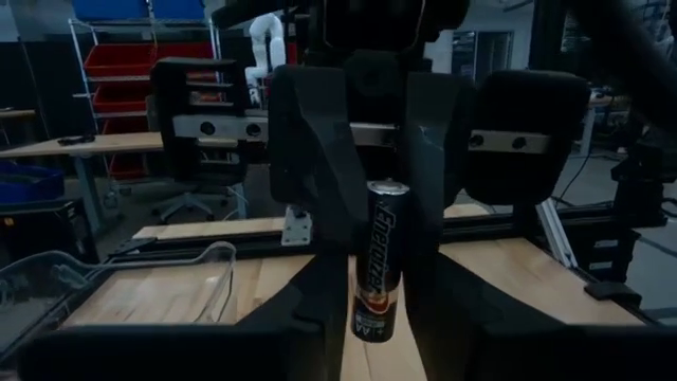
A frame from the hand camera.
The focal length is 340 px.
depth of the black-and-copper battery at (382, 253): 9.1 centimetres.
the black-and-copper battery at (382, 253) lateral offset from jaws: Right by 0.1 centimetres.
